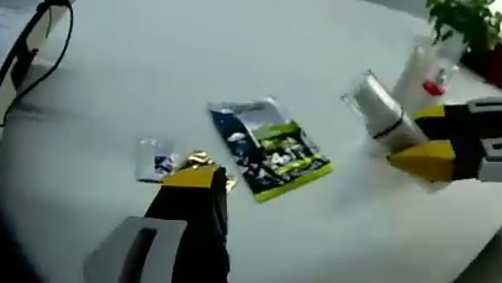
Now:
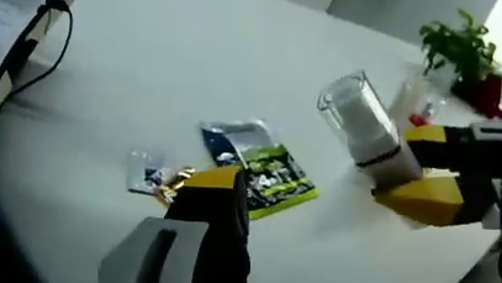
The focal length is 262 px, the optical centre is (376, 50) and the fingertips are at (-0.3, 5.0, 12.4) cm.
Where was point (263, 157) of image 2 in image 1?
[275, 135]
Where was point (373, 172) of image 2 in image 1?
[386, 142]
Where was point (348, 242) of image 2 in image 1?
[368, 215]
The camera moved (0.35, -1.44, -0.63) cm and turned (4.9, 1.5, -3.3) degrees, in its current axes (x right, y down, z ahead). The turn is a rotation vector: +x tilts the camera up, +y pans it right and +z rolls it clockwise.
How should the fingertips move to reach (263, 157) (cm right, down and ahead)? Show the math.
Match in image 1: (275, 135)
Lens distortion: too large to triangulate
Depth by eye ≈ 31.8 cm
Right of the camera ≈ -15.7 cm
Down from the camera ≈ 14.9 cm
From the fingertips = (right, down, depth) − fingertips = (-15.7, 14.9, 31.8) − (-0.3, 5.0, 12.4) = (-15.4, 9.9, 19.4) cm
Would closing now pinch that exact spot? no
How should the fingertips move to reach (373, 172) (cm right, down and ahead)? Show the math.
Match in image 1: (386, 142)
Lens distortion: too large to triangulate
Depth by eye ≈ 13.5 cm
Right of the camera ≈ -0.2 cm
Down from the camera ≈ 6.8 cm
From the fingertips = (right, down, depth) − fingertips = (-0.2, 6.8, 13.5) − (-0.3, 5.0, 12.4) = (0.1, 1.8, 1.1) cm
Would closing now pinch that exact spot? maybe
